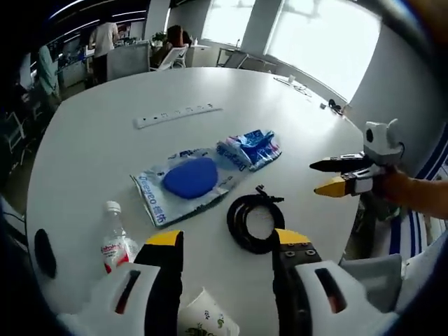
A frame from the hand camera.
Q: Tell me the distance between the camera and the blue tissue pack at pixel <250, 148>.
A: Around 34.0 cm
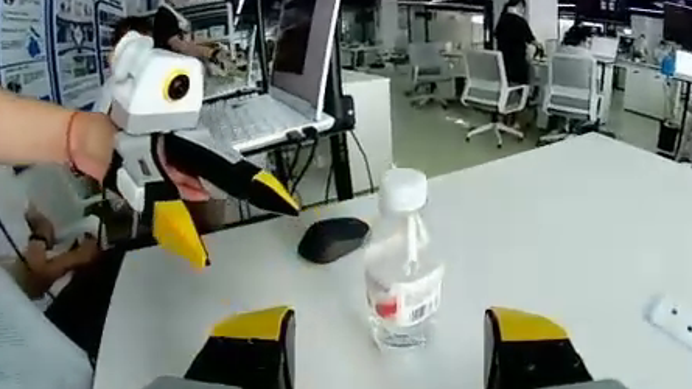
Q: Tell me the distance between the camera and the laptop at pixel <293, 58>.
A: Around 56.6 cm
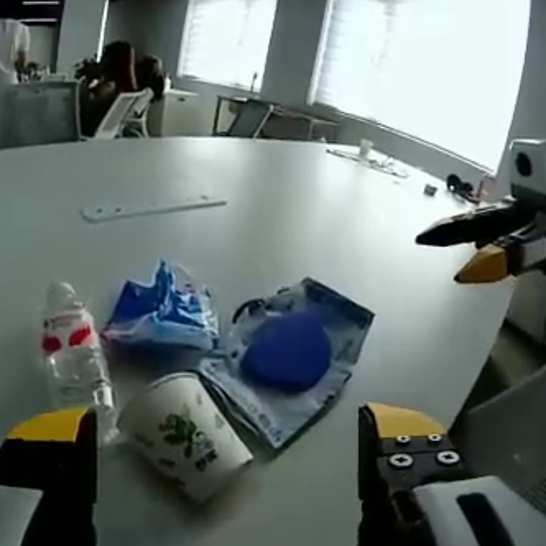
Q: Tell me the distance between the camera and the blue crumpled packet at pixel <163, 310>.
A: Around 30.8 cm
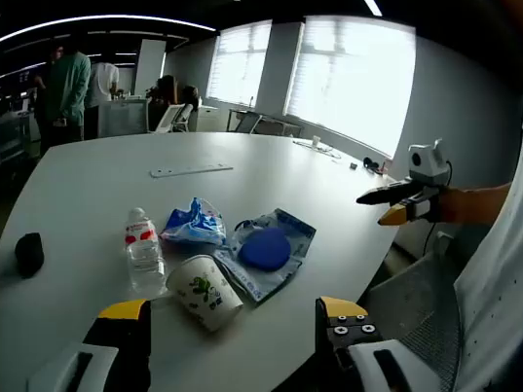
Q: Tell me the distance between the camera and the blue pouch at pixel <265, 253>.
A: Around 34.3 cm
